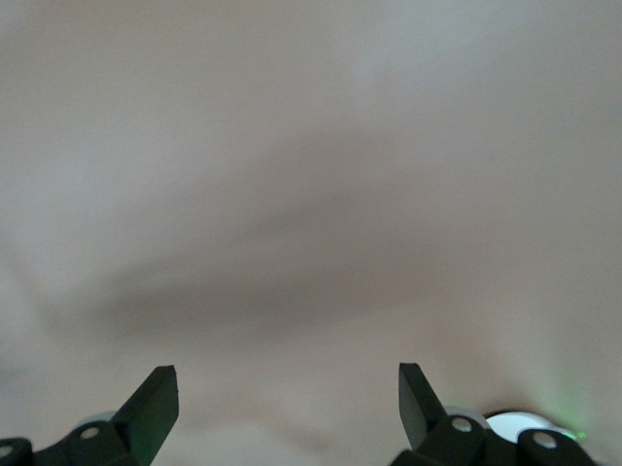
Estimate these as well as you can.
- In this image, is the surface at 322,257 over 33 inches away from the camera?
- No
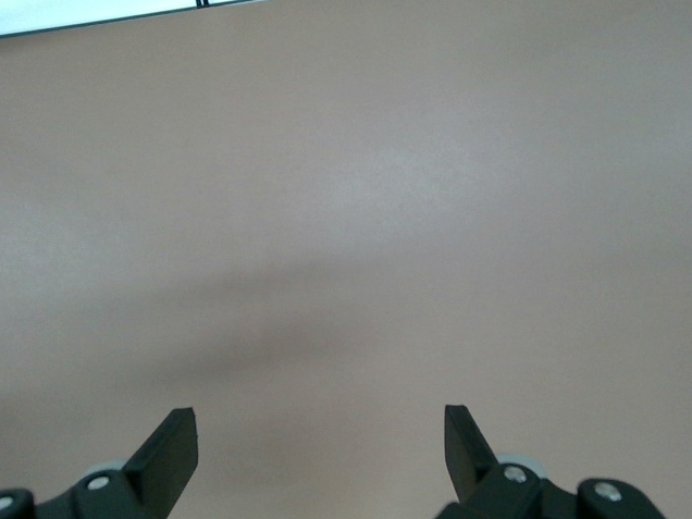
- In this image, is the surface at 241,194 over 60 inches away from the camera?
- No
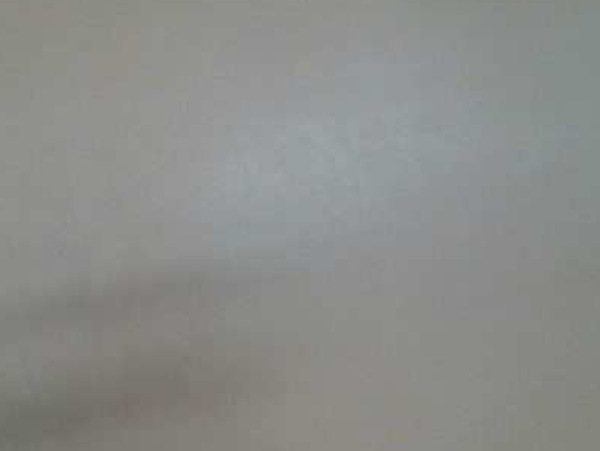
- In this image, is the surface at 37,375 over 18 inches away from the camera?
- Yes
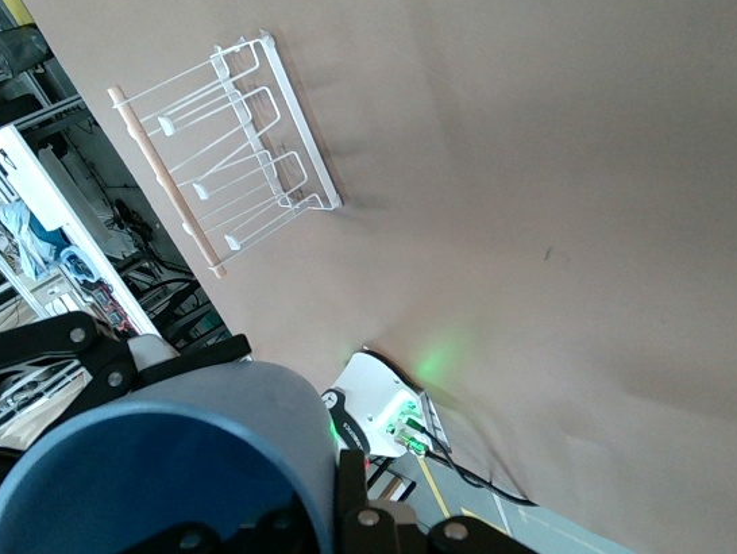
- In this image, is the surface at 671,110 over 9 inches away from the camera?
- Yes
